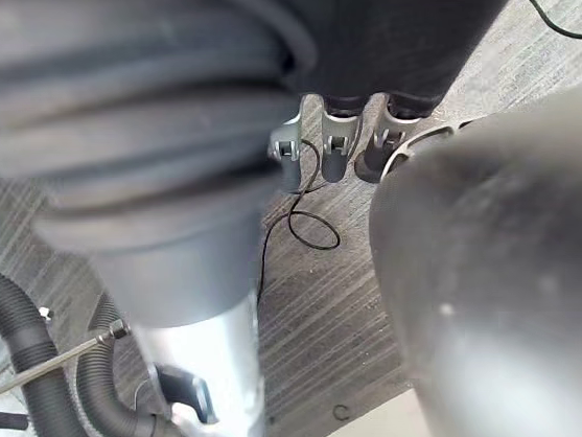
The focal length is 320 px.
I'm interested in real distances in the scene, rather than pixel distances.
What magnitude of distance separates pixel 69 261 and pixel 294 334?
1.930 feet

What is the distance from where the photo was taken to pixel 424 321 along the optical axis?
2.67 inches

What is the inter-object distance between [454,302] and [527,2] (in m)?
0.69

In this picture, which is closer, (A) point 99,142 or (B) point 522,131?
(A) point 99,142

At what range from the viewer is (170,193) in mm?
44

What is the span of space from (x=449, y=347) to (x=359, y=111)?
3.28 inches

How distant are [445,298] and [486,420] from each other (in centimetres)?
2.2

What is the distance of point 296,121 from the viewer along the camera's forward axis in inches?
5.12

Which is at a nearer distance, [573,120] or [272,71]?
[272,71]

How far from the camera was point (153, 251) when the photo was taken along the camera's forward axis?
0.147ft

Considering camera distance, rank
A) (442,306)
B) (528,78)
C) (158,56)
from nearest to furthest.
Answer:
(158,56)
(442,306)
(528,78)

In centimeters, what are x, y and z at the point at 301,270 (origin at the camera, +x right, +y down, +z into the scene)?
(2.4, 11.3, 67.8)

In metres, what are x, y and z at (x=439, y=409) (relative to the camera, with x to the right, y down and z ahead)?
(0.031, 0.040, 0.064)

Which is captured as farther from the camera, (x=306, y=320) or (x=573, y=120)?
(x=306, y=320)

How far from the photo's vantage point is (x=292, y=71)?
0.06 metres

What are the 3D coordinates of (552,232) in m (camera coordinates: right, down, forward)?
(0.047, 0.003, 0.057)

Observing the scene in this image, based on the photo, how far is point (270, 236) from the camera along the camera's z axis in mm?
683

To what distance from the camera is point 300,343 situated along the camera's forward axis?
0.70 metres

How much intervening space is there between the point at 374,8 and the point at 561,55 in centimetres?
68.2

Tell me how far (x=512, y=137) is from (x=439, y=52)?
32 millimetres

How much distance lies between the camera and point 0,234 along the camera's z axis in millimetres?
816

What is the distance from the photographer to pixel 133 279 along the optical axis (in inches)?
1.83

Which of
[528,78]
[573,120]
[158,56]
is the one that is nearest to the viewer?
[158,56]
